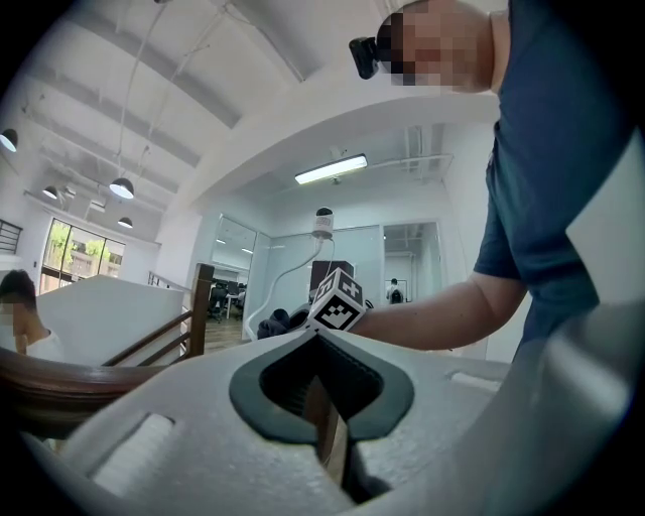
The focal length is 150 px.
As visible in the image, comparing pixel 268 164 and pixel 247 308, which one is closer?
pixel 268 164

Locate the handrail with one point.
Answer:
(60,381)

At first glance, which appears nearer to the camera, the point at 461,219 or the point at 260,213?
the point at 461,219

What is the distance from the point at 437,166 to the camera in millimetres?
2133

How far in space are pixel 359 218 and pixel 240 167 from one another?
6.650ft

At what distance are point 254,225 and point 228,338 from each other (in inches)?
99.40

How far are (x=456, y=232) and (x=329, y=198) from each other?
236.3 centimetres

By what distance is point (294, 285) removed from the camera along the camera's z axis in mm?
2952

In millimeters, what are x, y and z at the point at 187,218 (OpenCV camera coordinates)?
(-2530, -723, 2279)

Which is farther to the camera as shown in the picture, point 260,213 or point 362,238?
point 260,213

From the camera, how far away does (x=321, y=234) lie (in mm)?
523

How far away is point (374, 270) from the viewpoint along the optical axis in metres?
2.327

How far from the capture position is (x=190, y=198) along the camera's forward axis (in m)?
1.842

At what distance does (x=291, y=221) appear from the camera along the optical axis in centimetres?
330.6

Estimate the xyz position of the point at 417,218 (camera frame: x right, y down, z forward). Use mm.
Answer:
(1544, -620, 2188)

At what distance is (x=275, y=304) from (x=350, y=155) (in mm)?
3229

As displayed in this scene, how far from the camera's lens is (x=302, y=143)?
969 mm

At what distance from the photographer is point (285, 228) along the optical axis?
3336 millimetres
